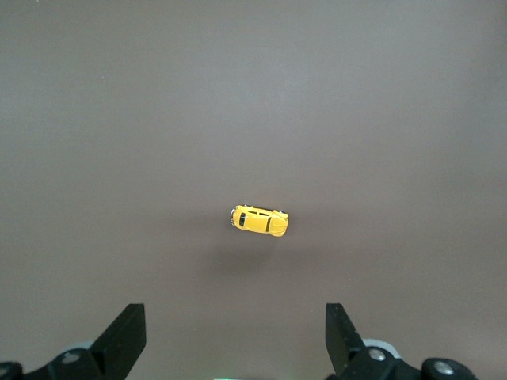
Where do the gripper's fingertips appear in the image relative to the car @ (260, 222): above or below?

below

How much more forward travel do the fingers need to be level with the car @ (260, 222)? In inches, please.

16.1 in

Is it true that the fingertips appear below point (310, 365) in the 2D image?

no

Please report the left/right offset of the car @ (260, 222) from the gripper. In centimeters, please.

right: 1.8 cm

